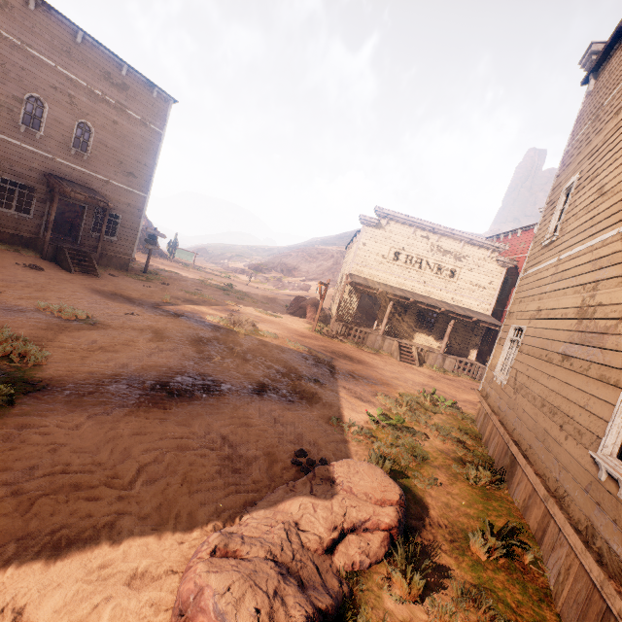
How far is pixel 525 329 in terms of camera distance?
7.79 m

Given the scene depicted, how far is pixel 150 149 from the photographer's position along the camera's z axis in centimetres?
1903

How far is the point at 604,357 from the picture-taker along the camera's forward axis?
4184 millimetres

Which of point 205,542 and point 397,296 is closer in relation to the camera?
point 205,542

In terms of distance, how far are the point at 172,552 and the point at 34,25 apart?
2131cm

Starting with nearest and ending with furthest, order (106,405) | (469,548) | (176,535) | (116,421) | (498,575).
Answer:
(176,535) < (498,575) < (469,548) < (116,421) < (106,405)

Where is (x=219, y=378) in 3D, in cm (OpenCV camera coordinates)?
(-222, 163, 753)

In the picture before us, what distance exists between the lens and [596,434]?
379 centimetres

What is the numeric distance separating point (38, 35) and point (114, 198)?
7.21m

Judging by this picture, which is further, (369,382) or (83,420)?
(369,382)

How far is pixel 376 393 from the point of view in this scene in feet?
33.1

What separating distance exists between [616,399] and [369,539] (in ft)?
10.9

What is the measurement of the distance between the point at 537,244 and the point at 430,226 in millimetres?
11909

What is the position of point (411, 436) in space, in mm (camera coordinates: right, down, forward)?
(2421, 3029, 7484)

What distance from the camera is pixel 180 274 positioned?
28641 mm

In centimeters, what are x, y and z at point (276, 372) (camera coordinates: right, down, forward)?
(-103, 184, 927)

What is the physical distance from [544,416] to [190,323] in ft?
35.4

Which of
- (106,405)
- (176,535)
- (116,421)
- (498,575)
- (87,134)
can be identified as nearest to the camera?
(176,535)

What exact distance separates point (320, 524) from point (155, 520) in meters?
1.79

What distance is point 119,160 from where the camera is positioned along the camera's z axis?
17.9 m

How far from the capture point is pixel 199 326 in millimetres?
11727

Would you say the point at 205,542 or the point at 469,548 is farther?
the point at 469,548

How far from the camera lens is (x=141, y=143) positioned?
730 inches
